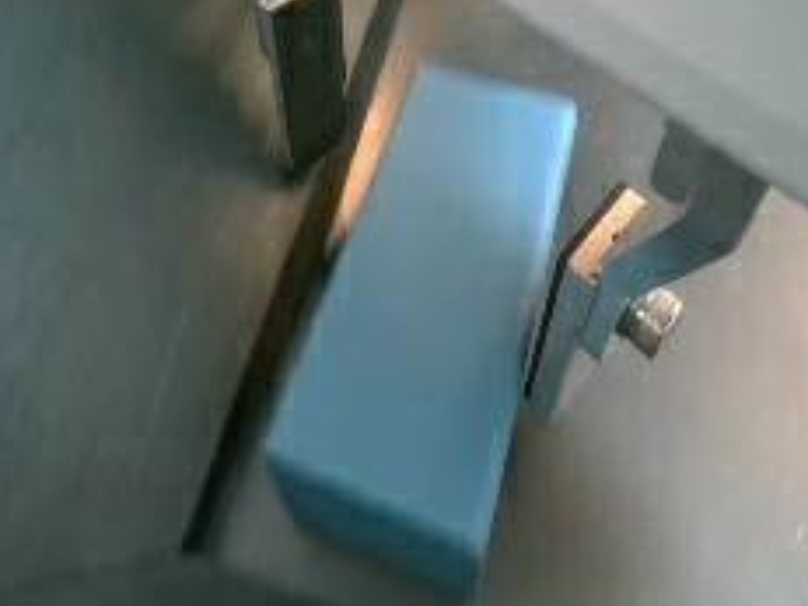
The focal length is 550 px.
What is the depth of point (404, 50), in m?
0.22
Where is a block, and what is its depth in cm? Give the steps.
Location: (393, 425)
Edges: (323, 301), (521, 347)
Size in pixels = √((521 − 323)² + (347 − 301)²) = 203 px
Physical size ≈ 4.7 cm
Depth = focal length × physical size / size in pixels = 550 × 4.7 / 203 = 12.7 cm
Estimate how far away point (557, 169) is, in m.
0.14
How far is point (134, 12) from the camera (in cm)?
14.7
